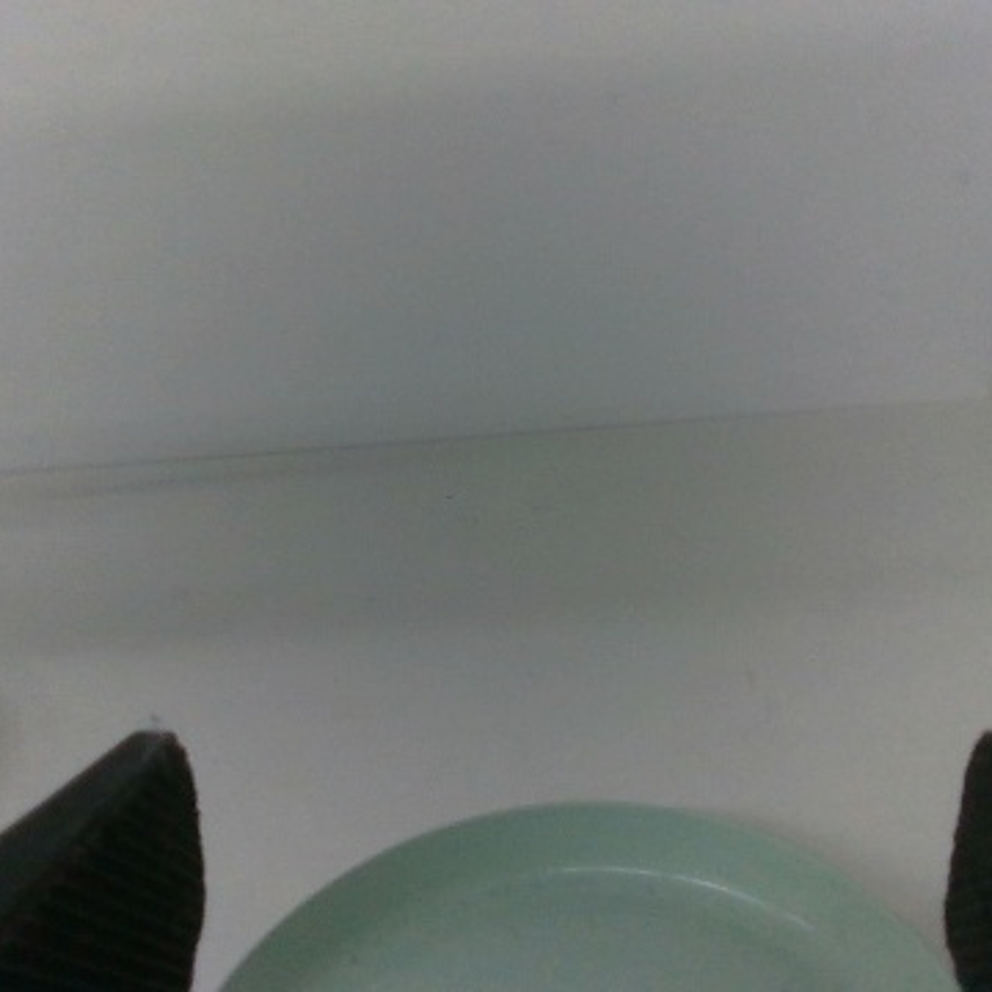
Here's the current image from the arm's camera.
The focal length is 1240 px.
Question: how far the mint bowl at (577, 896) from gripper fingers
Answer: 24.6 cm

